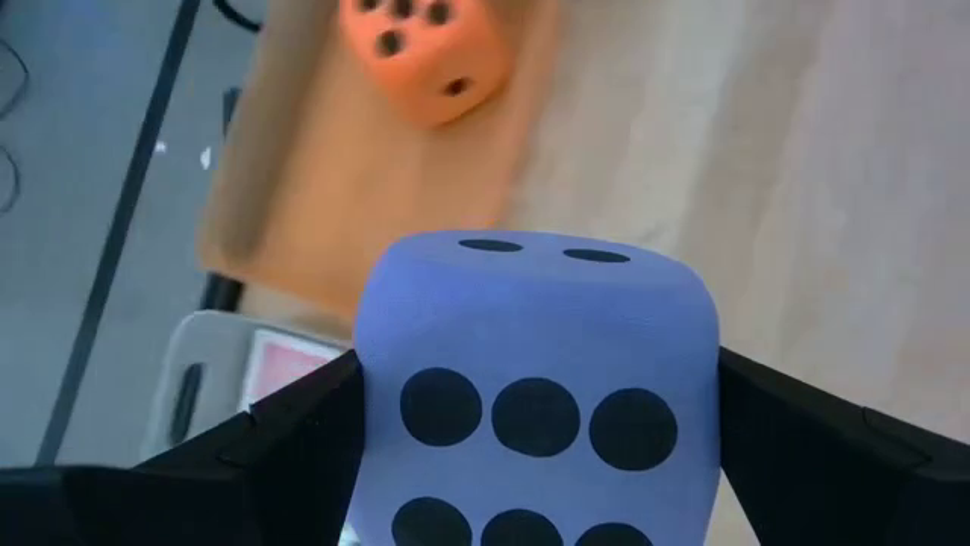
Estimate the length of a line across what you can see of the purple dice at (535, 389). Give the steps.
Physical size ≈ 6.5 cm
Opposite edges: (367, 389), (716, 389)
Size in pixels = 716 - 367 = 349 px
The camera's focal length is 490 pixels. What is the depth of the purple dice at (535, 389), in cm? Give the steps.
Distance = focal length * physical size / size in pixels = 490 * 6.5 / 349 = 9.1 cm
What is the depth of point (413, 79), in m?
0.286
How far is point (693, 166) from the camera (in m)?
0.319
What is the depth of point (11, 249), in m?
1.578
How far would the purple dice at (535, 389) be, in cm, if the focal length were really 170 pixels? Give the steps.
Distance = focal length * physical size / size in pixels = 170 * 6.5 / 349 = 3.2 cm
